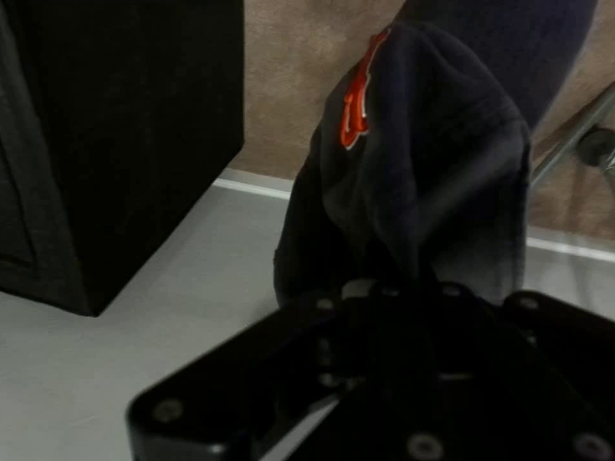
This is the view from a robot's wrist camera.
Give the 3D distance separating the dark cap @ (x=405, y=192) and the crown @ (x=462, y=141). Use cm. ~2.6 cm
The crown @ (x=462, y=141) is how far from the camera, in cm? ~14.5 cm
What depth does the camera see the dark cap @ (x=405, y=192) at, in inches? ~5.5 in
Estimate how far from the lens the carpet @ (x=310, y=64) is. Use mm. ~1121 mm
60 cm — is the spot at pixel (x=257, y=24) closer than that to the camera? no
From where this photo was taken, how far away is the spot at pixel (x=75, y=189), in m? ~0.701 m
